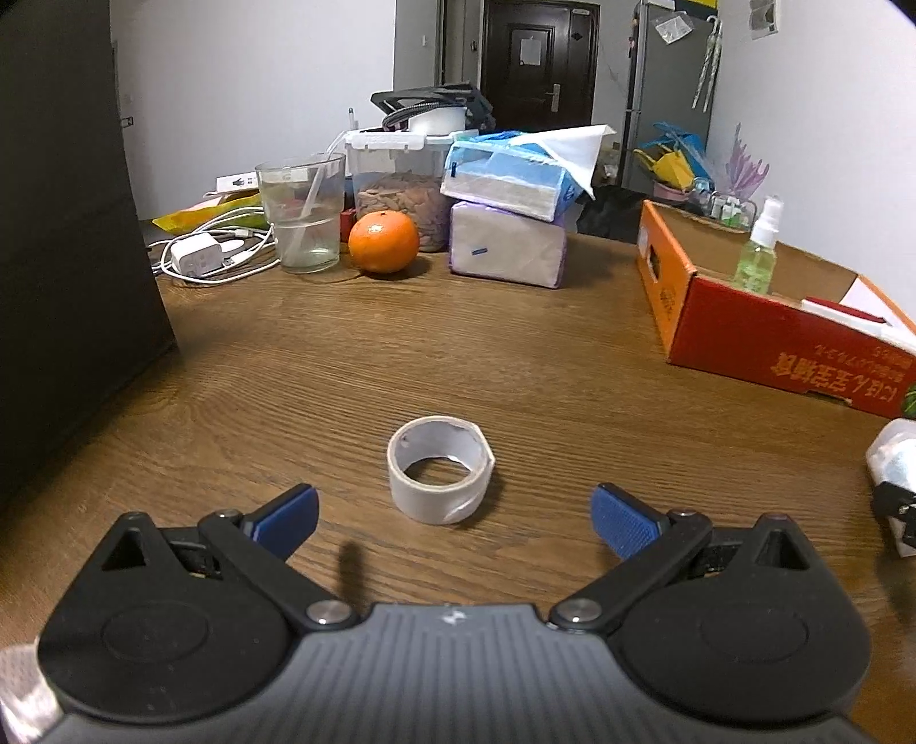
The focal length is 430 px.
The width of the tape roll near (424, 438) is 1.7 inches.
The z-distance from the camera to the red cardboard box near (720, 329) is 10.1 inches.
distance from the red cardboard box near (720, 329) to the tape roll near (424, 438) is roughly 8.4 inches
